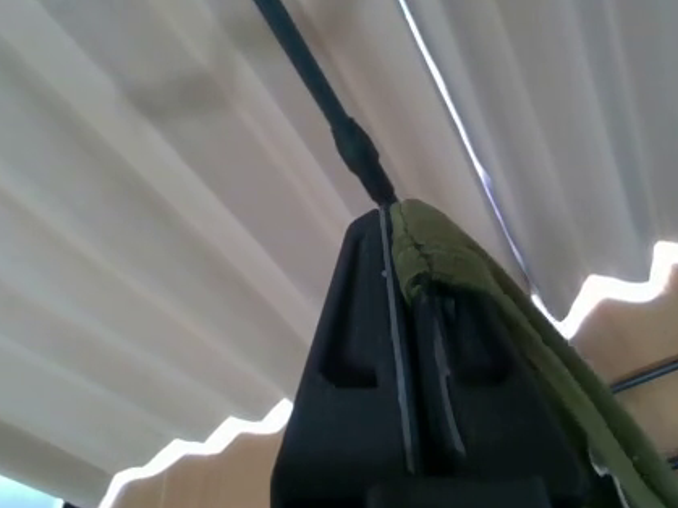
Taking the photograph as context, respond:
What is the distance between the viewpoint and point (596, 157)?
0.875 m

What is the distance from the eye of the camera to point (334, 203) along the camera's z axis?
0.876 metres

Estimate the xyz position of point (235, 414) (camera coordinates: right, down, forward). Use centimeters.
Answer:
(-26.8, 41.5, 138.6)

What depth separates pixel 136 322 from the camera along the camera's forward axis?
42.88 inches

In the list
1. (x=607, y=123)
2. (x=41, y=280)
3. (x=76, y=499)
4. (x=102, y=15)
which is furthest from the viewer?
(x=76, y=499)

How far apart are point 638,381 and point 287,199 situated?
76.6 centimetres

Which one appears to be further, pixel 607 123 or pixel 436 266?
pixel 607 123

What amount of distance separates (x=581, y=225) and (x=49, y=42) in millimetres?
918

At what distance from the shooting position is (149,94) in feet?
2.384

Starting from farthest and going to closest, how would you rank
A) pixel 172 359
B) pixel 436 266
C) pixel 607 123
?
pixel 172 359 > pixel 607 123 > pixel 436 266

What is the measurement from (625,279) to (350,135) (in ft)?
2.847

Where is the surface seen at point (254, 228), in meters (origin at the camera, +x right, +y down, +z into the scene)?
(-0.144, -0.044, 0.914)

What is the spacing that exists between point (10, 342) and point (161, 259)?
40.0 cm

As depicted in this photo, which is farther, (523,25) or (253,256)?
(253,256)

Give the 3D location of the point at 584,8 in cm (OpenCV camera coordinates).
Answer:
(33.3, -33.3, 70.2)

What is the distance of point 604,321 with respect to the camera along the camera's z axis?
3.700 ft

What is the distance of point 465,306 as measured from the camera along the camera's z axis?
9.4 cm

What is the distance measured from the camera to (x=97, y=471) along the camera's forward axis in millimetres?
1523

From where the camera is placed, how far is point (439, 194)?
0.921 meters

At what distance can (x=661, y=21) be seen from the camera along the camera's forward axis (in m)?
0.732

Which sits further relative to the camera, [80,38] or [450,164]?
[450,164]

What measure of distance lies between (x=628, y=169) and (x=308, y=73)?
70.2cm

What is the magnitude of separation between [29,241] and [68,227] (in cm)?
8.1
